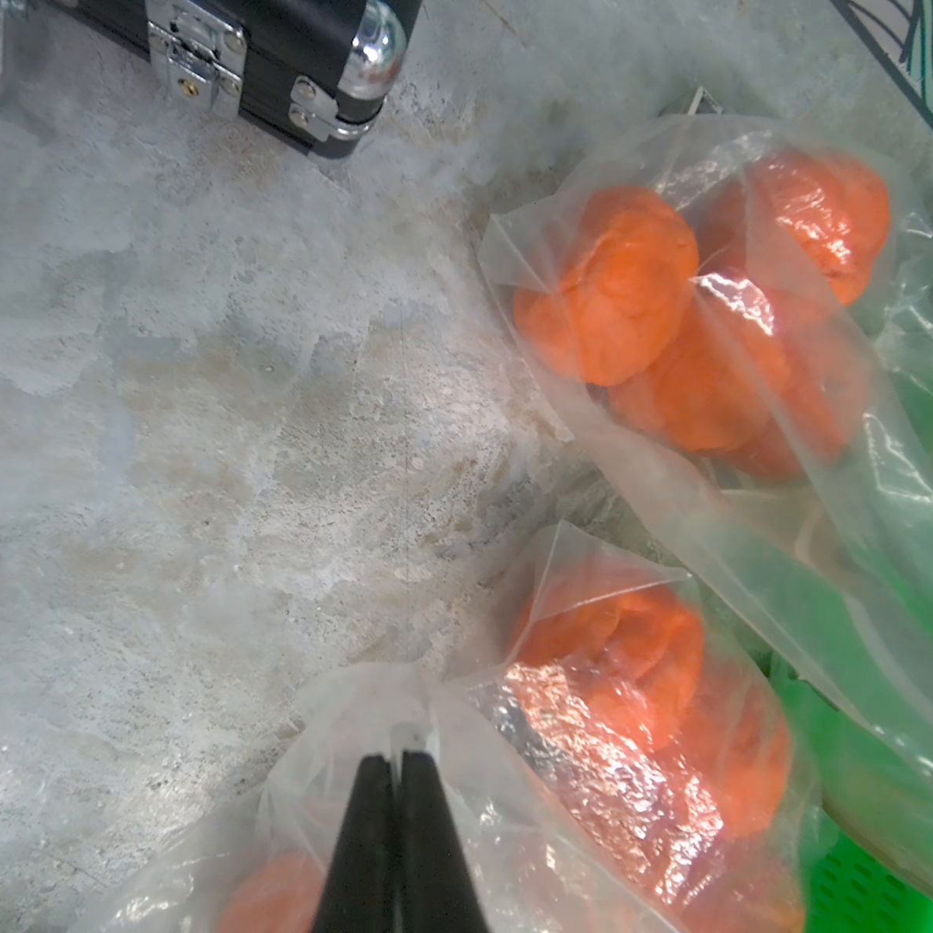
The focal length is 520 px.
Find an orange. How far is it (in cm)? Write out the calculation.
Location: (595, 328)
Opposite edges: (570, 254), (673, 336)
Apparent size = √((673 − 570)² + (336 − 254)²) = 132 px
Physical size ≈ 4.8 cm
Distance = focal length × physical size ÷ apparent size = 520 × 4.8 ÷ 132 = 18.9 cm
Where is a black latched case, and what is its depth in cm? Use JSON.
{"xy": [289, 63], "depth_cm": 14.5}
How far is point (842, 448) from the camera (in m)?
0.199
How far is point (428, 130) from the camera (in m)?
0.213
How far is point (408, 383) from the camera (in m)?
0.216
